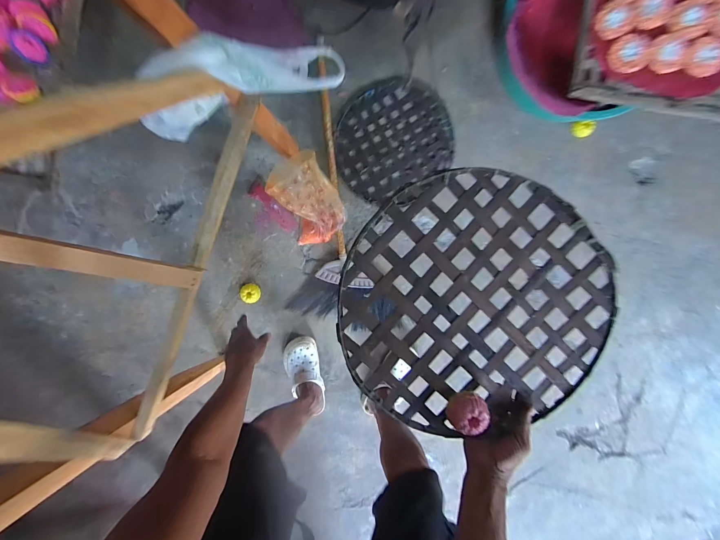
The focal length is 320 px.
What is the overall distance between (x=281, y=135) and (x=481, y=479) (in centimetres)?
76.9

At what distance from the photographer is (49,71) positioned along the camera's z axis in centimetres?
68.7

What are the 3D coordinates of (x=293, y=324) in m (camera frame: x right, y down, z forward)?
(-0.211, 0.170, 1.016)

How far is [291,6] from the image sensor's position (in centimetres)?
88.2

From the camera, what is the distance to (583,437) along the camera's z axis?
1031 millimetres

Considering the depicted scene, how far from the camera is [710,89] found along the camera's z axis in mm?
732

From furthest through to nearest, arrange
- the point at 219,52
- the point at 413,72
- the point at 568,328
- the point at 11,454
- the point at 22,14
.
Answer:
1. the point at 413,72
2. the point at 22,14
3. the point at 568,328
4. the point at 219,52
5. the point at 11,454

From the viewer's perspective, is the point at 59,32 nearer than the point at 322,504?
Yes

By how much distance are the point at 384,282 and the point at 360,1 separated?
0.87m

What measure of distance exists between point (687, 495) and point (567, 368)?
3.392ft

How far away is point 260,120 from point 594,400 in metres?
1.23

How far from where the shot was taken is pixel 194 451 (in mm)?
373

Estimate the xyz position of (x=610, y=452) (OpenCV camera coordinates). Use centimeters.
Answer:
(78.9, 57.8, 102.4)

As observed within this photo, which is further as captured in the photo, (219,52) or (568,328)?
(568,328)

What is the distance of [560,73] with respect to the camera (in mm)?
821

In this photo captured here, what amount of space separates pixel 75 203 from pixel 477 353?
1.15m

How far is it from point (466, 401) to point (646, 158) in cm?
101.9

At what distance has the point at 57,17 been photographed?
0.69 metres

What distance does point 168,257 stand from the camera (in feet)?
3.18

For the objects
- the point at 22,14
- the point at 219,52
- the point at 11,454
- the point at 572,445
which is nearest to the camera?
the point at 11,454

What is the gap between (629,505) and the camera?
1012 millimetres

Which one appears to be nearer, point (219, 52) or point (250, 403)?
point (219, 52)

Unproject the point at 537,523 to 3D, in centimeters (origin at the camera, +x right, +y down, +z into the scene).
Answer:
(57.6, 82.1, 105.2)
